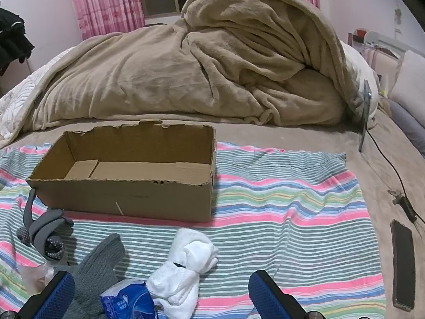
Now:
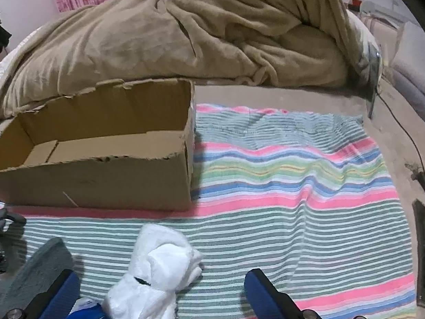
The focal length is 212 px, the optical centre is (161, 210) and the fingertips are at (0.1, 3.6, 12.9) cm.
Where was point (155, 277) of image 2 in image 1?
[189, 261]
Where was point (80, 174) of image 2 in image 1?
[135, 190]
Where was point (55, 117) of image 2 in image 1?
[99, 141]
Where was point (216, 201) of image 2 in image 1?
[227, 216]
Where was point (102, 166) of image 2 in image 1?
[154, 187]
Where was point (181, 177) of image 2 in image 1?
[208, 198]
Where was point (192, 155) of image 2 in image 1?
[213, 184]
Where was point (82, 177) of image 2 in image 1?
[136, 193]
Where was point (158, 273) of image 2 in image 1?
[191, 258]
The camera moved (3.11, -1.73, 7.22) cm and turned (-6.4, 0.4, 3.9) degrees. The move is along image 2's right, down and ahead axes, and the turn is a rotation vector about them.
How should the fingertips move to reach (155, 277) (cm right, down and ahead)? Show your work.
Same point in image 1: (189, 261)
Lens distortion: small
Without the rotation = (189, 261) rotated by (6.4, -0.4, -3.9) degrees = (189, 235)
Parallax in y = 235 − 277 = -42 px
Pixels from centre = 235 − 210 = 25 px
Depth = (focal length × move down − pixels from centre × move ahead) ÷ parallax = (212 × (-1.73) − 25 × 7.22) ÷ (-42) = (-366.76 − 180.5) ÷ (-42) = -547.26 ÷ (-42) = 13.0 cm
Right of the camera ≈ -0.4 cm
Down from the camera ≈ 4.3 cm
Offset = (right, down, depth) − fingertips = (-0.4, 4.3, 13.0) − (0.1, 3.6, 12.9) = (-0.5, 0.7, 0.1) cm
Would the fingertips close on that exact spot? yes
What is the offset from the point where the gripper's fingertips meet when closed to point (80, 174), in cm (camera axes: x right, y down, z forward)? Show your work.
Same point in image 1: (135, 190)
Lens distortion: too large to triangulate
Estimated depth ≈ 14.9 cm
Right of the camera ≈ -6.0 cm
Down from the camera ≈ -2.7 cm
Offset = (right, down, depth) − fingertips = (-6.0, -2.7, 14.9) − (0.1, 3.6, 12.9) = (-6.1, -6.3, 2.0) cm
Would the fingertips close on that exact spot? no
